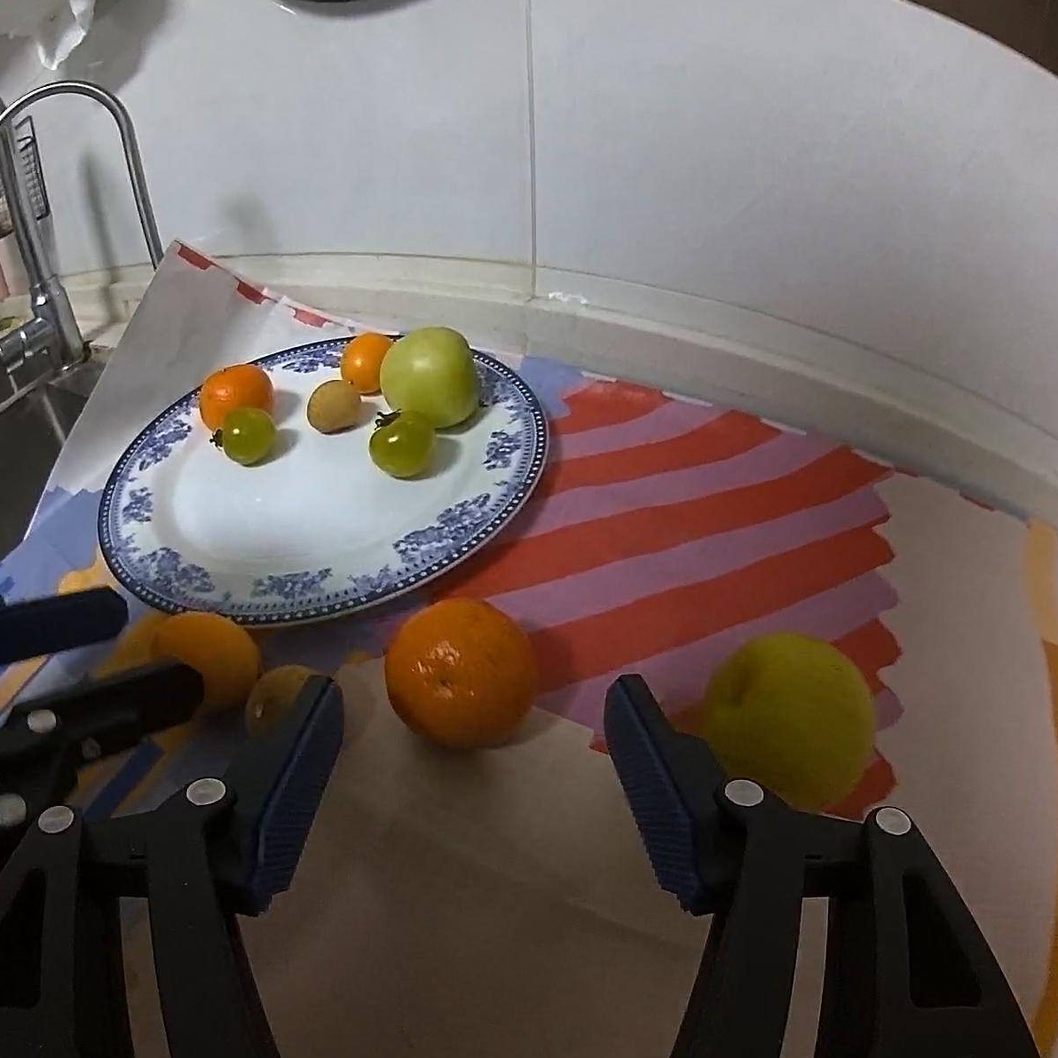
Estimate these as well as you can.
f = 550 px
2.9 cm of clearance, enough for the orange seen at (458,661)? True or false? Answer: false
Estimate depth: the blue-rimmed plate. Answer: 21.3 cm
